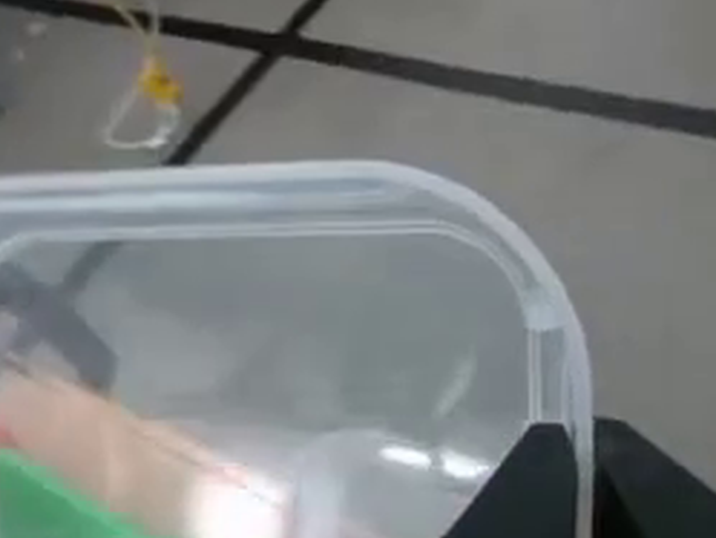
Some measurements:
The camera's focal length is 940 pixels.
**Compute the norm of the vector from the spot at pixel (168, 133) to the spot at pixel (585, 217). Use feet.**
3.3

**is the spot at pixel (424, 119) more distant from the lens than the spot at pixel (585, 217)
(Y/N)**
Y

**Find how much deeper the spot at pixel (10, 44) is than the spot at pixel (556, 1) in this image. Use feet.**
2.1

**camera to the spot at pixel (240, 105) distance pls
Use feet.**
7.1

**How far into the scene is the spot at pixel (168, 133), counting from the camera? Use feet.**
7.1

**I want to know how far the spot at pixel (685, 363) is from the camera. Use feet.**
4.4

**What's the as-the-crow-flies distance from the spot at pixel (10, 44) to the spot at pixel (556, 1)? Use feet.**
4.9

